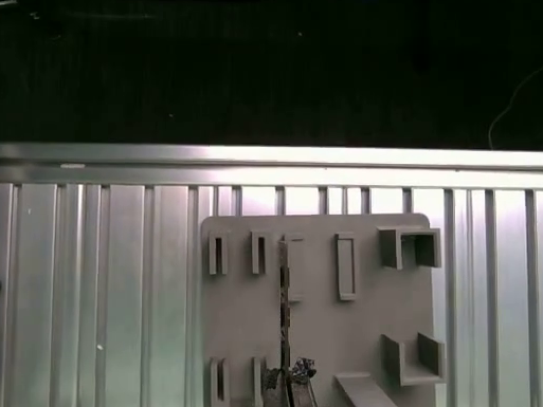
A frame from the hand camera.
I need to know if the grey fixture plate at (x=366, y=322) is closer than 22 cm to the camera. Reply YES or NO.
NO

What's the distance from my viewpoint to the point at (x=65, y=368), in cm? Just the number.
35.9

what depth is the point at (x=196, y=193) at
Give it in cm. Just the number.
38.0

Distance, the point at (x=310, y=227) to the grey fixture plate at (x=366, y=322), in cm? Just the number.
9.9

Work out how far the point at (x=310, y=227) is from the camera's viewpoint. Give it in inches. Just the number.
14.9

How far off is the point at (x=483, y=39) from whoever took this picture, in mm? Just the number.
1262

